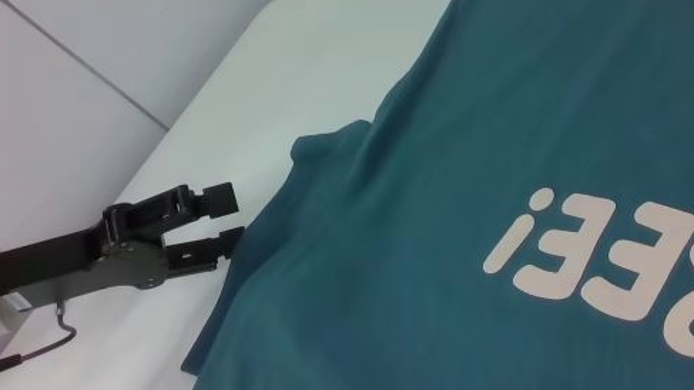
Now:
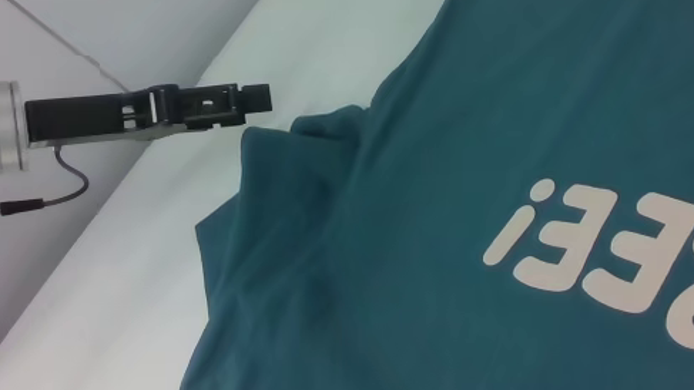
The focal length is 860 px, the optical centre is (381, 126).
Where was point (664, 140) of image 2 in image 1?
[662, 149]
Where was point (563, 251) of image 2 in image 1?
[562, 259]
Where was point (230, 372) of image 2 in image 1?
[231, 380]
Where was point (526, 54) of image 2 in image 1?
[526, 64]
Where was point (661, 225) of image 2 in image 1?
[659, 234]
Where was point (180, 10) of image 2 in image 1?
[183, 20]
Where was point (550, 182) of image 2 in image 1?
[549, 192]
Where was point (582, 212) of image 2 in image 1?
[580, 221]
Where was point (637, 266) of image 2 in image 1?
[635, 275]
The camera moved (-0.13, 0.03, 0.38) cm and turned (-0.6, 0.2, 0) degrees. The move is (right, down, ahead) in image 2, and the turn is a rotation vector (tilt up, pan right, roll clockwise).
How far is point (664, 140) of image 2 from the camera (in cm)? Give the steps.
In image 1: (662, 149)
Lens distortion: small
With the camera's turn undone = (662, 149) rotated by (0.6, -0.2, 0) degrees = (659, 140)
Shift in x = 659 - 664 = -5 px, too small to triangulate
Depth ~ 38.2 cm
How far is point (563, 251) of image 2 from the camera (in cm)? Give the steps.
In image 1: (562, 259)
Lens distortion: small
With the camera's turn undone = (562, 259) rotated by (0.6, -0.2, 0) degrees = (559, 250)
Shift in x = 559 - 563 = -4 px, too small to triangulate
Depth ~ 38.3 cm
